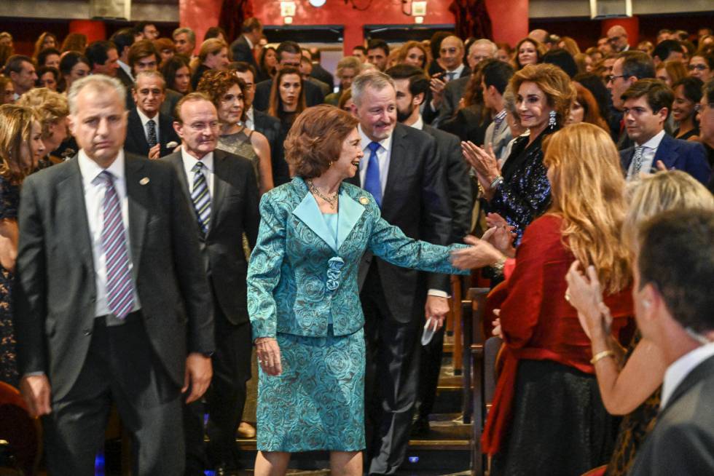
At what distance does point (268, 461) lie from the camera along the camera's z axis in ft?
12.7

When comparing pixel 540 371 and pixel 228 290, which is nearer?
pixel 540 371

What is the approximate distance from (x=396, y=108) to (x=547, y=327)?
255 cm

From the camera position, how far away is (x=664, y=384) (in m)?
1.84

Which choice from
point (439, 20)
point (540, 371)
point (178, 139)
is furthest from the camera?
point (439, 20)

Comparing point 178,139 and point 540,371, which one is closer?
point 540,371

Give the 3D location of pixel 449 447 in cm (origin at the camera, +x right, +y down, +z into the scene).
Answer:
(48, 110, 525)

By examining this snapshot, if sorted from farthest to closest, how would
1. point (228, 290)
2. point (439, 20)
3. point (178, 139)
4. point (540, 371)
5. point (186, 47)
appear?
point (439, 20) > point (186, 47) > point (178, 139) > point (228, 290) > point (540, 371)

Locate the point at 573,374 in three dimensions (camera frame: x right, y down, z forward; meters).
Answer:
(0.71, 0.45, 3.28)

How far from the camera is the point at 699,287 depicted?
5.64ft

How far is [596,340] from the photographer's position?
2707 millimetres

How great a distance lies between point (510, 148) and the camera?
16.8 ft

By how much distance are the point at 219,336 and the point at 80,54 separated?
183 inches

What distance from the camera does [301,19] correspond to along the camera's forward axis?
60.2 ft

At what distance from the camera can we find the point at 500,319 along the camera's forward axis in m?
3.37

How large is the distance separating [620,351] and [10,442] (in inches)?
97.9

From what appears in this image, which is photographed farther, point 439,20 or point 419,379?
point 439,20

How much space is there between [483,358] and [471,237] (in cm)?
76

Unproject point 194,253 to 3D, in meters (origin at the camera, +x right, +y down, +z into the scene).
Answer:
(-0.58, 0.06, 3.56)

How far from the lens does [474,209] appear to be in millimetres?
6895

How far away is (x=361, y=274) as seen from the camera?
4781 millimetres

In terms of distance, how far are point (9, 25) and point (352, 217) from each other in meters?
18.5

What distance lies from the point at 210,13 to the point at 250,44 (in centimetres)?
696
